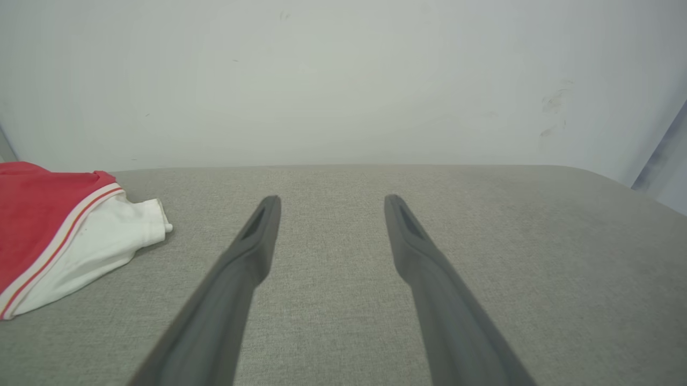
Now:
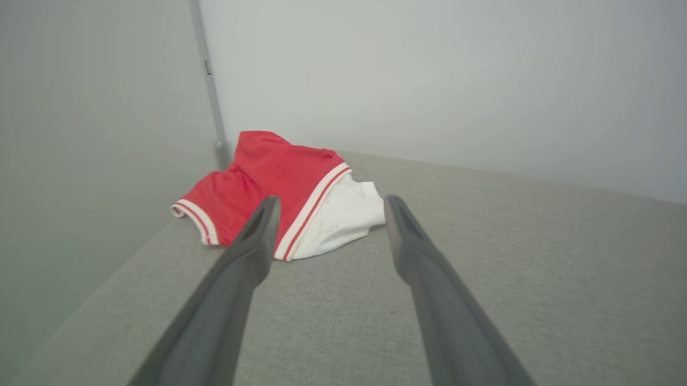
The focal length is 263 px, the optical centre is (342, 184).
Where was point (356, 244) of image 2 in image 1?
[109, 277]
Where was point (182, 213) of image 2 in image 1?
out of view
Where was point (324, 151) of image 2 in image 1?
[93, 174]
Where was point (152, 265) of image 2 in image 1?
out of view
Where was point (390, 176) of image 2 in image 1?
[193, 188]
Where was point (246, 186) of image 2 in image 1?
out of view
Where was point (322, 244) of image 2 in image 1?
[57, 287]
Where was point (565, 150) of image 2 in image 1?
[388, 137]
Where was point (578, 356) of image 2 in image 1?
[326, 335]
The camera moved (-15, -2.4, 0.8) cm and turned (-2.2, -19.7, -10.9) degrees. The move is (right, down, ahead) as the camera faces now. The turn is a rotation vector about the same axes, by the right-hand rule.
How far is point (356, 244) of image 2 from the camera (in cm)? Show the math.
Same point in image 1: (109, 277)
Lens distortion: too large to triangulate
Depth ~ 28.8 cm
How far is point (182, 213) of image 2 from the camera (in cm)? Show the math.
Same point in image 1: out of view, so can't triangulate
Depth ~ 34.7 cm
